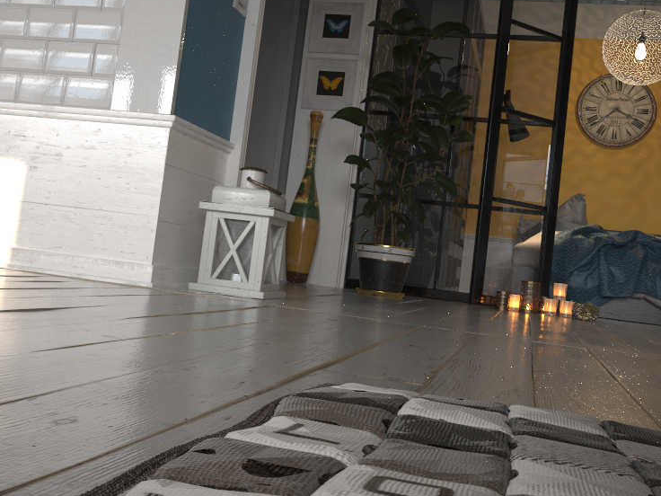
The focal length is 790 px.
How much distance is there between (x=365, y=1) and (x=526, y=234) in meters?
1.90

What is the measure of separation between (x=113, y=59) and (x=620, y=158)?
5.94 meters

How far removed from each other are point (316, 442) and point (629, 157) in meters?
7.58

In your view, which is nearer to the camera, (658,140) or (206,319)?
(206,319)

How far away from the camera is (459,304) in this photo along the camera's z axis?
4.88 meters

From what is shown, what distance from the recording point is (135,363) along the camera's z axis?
41.0 inches

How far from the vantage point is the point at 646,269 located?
540cm

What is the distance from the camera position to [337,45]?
534cm

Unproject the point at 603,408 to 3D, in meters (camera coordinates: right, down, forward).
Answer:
(0.39, 0.23, 1.14)

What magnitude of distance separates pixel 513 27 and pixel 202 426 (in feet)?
15.0

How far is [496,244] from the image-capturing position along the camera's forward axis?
4849 millimetres

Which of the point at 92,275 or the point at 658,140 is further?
the point at 658,140

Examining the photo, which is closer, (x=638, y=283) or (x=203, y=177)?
(x=203, y=177)

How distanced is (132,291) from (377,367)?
1.33 meters

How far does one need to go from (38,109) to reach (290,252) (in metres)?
2.42

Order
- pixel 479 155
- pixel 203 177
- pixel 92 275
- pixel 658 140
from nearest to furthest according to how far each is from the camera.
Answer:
pixel 92 275, pixel 203 177, pixel 479 155, pixel 658 140

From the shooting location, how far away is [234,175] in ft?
10.7

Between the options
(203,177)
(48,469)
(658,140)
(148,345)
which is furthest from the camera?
(658,140)

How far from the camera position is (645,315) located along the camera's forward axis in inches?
213

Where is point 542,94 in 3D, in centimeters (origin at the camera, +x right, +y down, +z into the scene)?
(135, -97, 500)

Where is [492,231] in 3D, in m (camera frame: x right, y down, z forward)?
(0.99, -0.10, 4.83)

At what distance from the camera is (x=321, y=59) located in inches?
211

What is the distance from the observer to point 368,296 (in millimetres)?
4401
